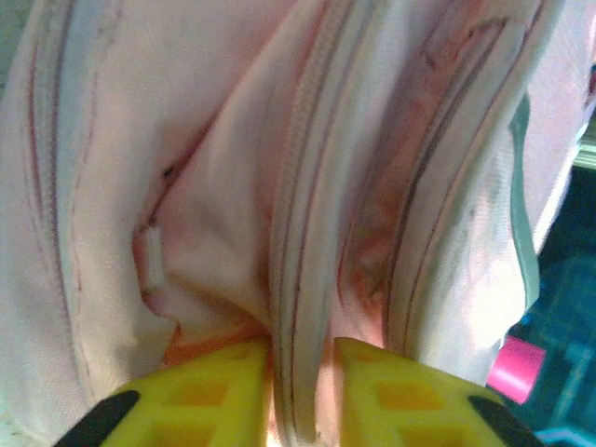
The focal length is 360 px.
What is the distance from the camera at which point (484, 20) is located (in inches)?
3.04

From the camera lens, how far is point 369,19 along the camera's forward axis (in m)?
0.07

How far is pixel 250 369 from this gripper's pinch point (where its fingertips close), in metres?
0.02

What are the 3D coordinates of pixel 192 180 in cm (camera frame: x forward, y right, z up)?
(8.6, -2.5, 1.0)

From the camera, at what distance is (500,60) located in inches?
2.99

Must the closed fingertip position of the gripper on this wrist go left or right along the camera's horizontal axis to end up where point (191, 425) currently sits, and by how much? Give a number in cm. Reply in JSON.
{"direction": "left", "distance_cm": 1.8}

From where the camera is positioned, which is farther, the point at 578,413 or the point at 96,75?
the point at 578,413

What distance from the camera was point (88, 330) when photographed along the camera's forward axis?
0.278 ft

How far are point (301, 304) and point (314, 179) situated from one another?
2.7cm

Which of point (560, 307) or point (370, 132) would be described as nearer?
point (370, 132)

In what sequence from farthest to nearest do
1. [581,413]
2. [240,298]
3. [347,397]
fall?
[581,413] > [240,298] > [347,397]

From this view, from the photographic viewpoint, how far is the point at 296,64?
78 millimetres

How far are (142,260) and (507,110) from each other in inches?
3.52

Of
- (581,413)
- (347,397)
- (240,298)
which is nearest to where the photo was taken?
(347,397)

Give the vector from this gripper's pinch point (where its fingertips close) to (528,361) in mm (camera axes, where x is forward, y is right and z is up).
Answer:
(422, 330, -165)

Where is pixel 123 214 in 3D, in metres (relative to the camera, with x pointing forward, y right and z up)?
(0.084, -0.041, 0.002)

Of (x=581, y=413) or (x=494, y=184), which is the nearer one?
(x=494, y=184)

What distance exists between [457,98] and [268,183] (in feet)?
0.15

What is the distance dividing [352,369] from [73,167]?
0.242ft

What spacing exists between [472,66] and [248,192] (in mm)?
56

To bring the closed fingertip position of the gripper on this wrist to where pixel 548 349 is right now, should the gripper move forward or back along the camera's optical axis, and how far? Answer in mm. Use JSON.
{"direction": "forward", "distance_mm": 586}

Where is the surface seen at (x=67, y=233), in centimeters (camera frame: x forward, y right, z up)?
(8.1, -5.2, -0.2)

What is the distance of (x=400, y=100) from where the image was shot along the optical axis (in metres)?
0.08

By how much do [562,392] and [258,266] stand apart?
811 millimetres

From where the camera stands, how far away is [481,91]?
0.254 ft

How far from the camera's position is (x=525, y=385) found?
1.663 feet

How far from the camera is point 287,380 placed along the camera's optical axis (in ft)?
0.27
